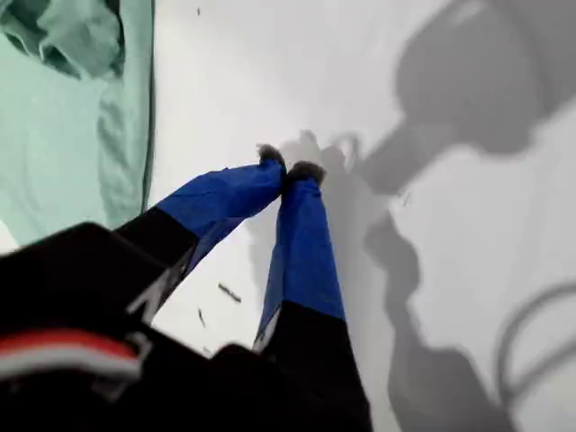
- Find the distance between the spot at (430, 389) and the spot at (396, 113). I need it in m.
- 0.114 metres
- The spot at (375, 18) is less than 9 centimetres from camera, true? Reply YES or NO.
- NO
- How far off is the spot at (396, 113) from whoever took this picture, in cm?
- 18.0 centimetres
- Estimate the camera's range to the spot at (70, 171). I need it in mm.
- 305 millimetres
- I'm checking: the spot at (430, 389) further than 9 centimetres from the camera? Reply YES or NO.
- YES
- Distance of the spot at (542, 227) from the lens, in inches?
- 6.1 inches
